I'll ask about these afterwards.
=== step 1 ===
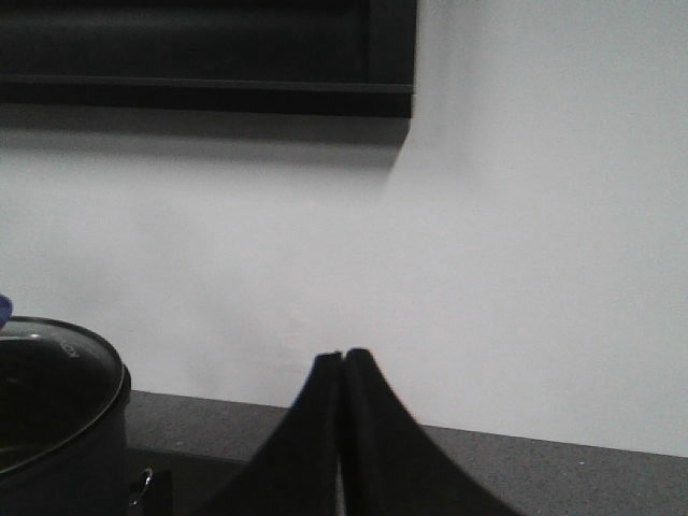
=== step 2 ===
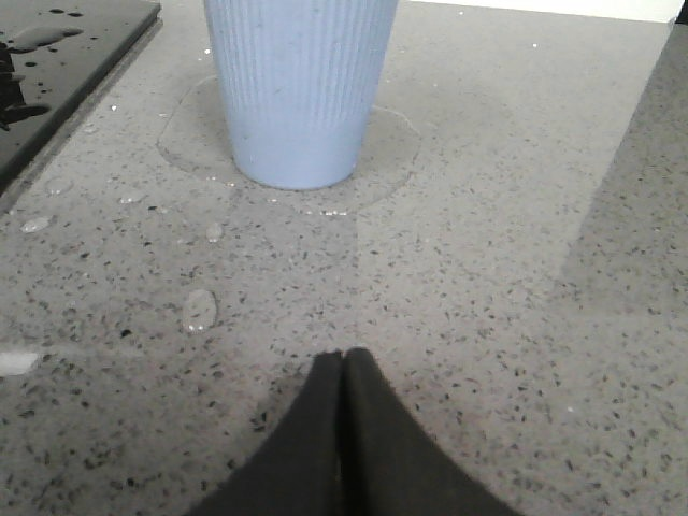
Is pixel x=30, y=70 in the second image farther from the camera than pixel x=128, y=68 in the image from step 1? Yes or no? No
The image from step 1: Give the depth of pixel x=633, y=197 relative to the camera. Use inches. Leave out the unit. 18.8
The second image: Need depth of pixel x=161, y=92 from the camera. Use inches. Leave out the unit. 11.6
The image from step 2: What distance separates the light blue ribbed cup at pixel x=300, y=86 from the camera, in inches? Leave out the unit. 7.5
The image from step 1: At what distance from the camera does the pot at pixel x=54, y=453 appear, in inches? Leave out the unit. 9.7
